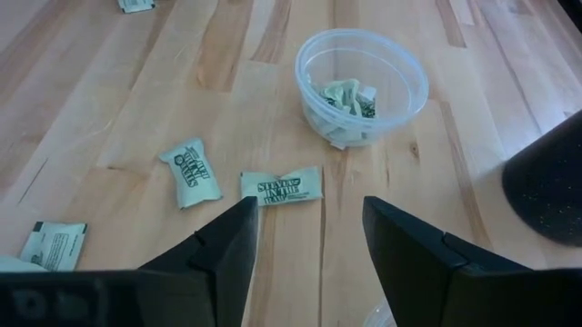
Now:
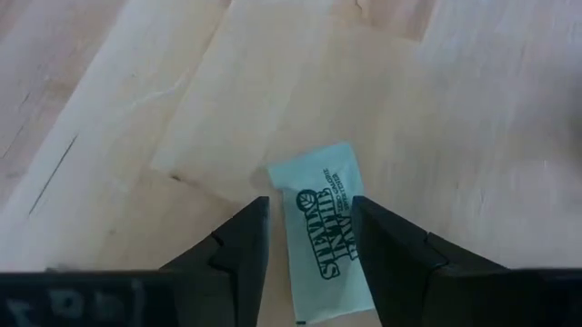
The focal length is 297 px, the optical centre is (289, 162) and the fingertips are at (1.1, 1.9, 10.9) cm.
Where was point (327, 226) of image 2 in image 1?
[190, 166]
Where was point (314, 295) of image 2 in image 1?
[186, 194]
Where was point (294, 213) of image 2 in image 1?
[175, 167]
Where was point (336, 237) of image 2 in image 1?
[194, 169]
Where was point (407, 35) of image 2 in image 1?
[224, 90]
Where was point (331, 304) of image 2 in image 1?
[194, 197]
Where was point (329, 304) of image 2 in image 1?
[193, 198]
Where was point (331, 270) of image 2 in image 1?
[193, 183]
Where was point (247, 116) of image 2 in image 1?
[148, 135]
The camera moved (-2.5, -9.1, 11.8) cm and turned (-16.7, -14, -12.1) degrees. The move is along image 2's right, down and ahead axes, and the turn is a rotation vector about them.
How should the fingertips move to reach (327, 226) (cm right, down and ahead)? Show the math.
Match in image 1: (190, 166)
Lens distortion: small
Corrected for the turn = (190, 166) rotated by (16.7, 14, 12.1) degrees = (274, 66)
Disparity in y = 66 - 226 = -160 px
Pixels from centre = 66 - 162 = -96 px
Depth = (focal length · move down - pixels from centre · move ahead) / disparity = (297 · (-9.1) - (-96) · 11.8) / (-160) = (-2702.7 - (-1132.8)) / (-160) = -1569.9 / (-160) = 9.8 cm
Right of the camera = (x - centre x) · depth / focal length = (327 - 289) · 9.8 / 297 = 1.3 cm
Down from the camera = (y - centre y) · depth / focal length = (226 - 162) · 9.8 / 297 = 2.1 cm
Offset = (right, down, depth) - fingertips = (1.3, 2.1, 9.8) - (1.1, 1.9, 10.9) = (0.2, 0.2, -1.1) cm
Would closing now pinch that exact spot? yes
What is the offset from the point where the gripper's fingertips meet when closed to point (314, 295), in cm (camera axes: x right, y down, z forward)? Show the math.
Match in image 1: (186, 194)
Lens distortion: small
Corrected for the turn = (186, 194) rotated by (16.7, 14, 12.1) degrees = (266, 93)
Disparity in y = 93 - 295 = -202 px
Pixels from centre = 93 - 162 = -69 px
Depth = (focal length · move down - pixels from centre · move ahead) / disparity = (297 · (-9.1) - (-69) · 11.8) / (-202) = (-2702.7 - (-814.2)) / (-202) = -1888.5 / (-202) = 9.3 cm
Right of the camera = (x - centre x) · depth / focal length = (314 - 289) · 9.3 / 297 = 0.8 cm
Down from the camera = (y - centre y) · depth / focal length = (295 - 162) · 9.3 / 297 = 4.2 cm
Offset = (right, down, depth) - fingertips = (0.8, 4.2, 9.3) - (1.1, 1.9, 10.9) = (-0.3, 2.3, -1.6) cm
Would closing now pinch that exact spot? maybe
